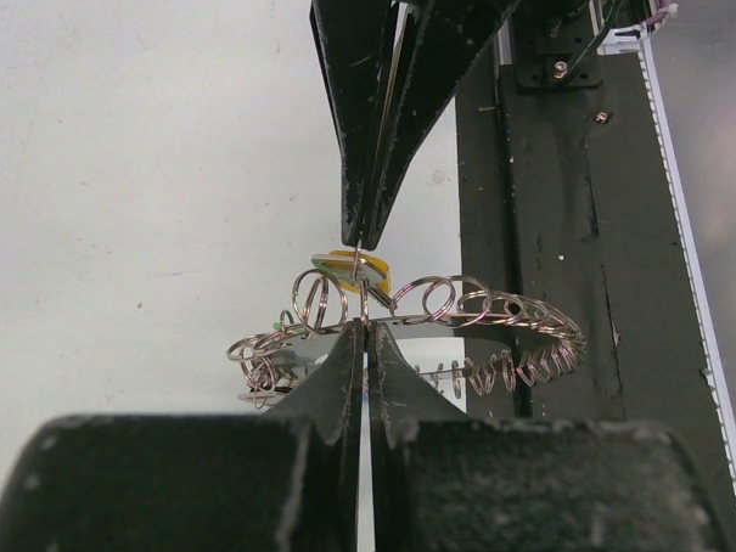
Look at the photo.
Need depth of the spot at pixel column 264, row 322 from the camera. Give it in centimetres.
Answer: 36.3
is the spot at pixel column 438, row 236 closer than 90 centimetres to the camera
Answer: Yep
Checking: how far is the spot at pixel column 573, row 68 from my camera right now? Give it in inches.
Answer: 15.8
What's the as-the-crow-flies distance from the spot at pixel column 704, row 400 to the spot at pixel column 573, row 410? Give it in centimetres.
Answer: 8.6
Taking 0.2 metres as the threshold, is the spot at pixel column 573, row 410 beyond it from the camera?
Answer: Yep
